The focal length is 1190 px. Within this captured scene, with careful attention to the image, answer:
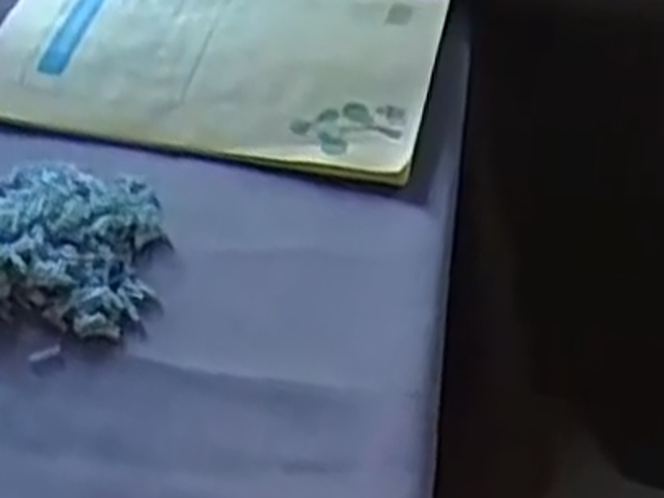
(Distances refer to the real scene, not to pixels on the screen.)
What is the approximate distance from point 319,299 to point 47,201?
0.119 meters

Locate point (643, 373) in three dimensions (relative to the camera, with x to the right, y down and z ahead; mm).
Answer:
(200, 80, 778)

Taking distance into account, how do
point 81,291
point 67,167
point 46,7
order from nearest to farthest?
1. point 81,291
2. point 67,167
3. point 46,7

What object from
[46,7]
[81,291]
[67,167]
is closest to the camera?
[81,291]

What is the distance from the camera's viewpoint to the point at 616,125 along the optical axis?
619 millimetres

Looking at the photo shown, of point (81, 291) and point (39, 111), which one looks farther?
point (39, 111)

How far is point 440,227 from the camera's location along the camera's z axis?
49.2cm

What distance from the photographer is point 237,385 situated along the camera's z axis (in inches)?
16.87

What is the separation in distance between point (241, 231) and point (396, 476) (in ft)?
0.449

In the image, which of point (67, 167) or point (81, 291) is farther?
point (67, 167)

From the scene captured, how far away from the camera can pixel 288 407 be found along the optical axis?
1.387 feet

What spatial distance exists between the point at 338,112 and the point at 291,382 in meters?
0.156

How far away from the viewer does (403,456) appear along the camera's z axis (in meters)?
0.406

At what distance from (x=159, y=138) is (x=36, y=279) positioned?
0.336 feet

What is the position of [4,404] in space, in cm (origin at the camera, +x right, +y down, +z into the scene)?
(-11.6, 5.5, 41.8)

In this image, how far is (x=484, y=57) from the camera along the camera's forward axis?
2.007 ft

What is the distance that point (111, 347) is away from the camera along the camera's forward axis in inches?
17.23

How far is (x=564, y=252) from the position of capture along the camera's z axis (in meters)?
0.697

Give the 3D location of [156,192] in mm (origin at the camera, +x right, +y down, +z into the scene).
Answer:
(-74, -24, 502)

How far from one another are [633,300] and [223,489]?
0.395 m

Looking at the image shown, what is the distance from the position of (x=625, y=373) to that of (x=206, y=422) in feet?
1.427

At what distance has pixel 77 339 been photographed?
0.438 metres
